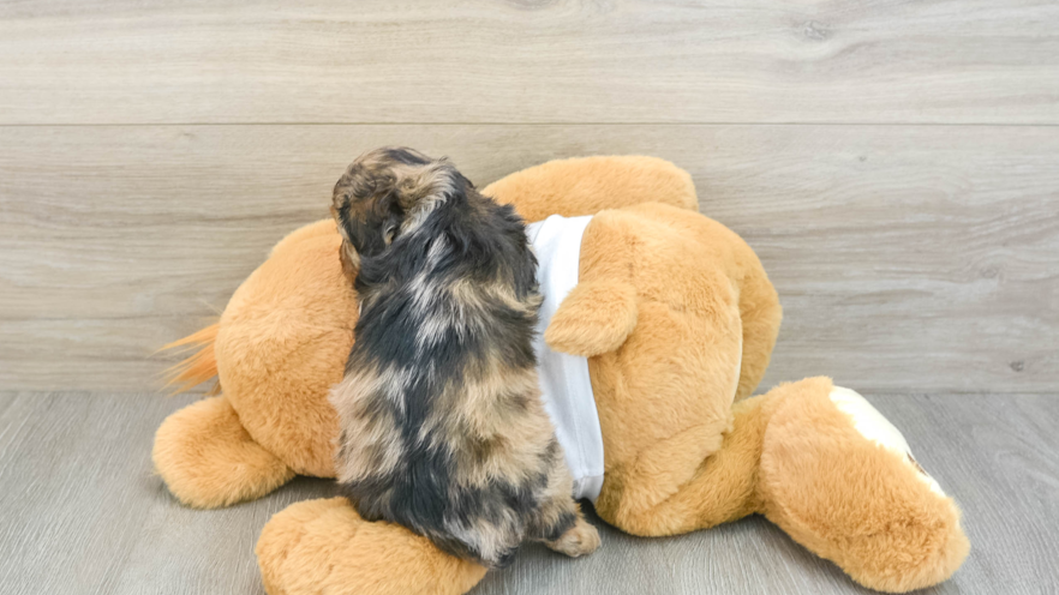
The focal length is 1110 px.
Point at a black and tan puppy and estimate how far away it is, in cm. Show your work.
Location: (447, 367)
Endpoints: (396, 151), (490, 565)
Apparent size = sqrt((490 - 396)^2 + (565 - 151)^2) = 425 px
Physical size: about 24.4 cm
Distance from the camera = focal length * physical size / apparent size = 1110 * 24.4 / 425 = 63.7 cm
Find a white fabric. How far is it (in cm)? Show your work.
Location: (563, 366)
Endpoints: (549, 217), (582, 498)
Apparent size = sqrt((582 - 549)^2 + (498 - 217)^2) = 283 px
Physical size: about 17.6 cm
Distance from the camera = focal length * physical size / apparent size = 1110 * 17.6 / 283 = 69.0 cm
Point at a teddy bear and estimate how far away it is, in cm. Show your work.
Location: (639, 373)
Endpoints: (171, 415), (903, 439)
Apparent size = sqrt((903 - 171)^2 + (439 - 415)^2) = 732 px
Physical size: about 45.7 cm
Distance from the camera = focal length * physical size / apparent size = 1110 * 45.7 / 732 = 69.3 cm
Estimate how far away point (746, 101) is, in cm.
79.6
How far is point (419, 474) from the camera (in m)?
0.627
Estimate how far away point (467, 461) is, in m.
0.624
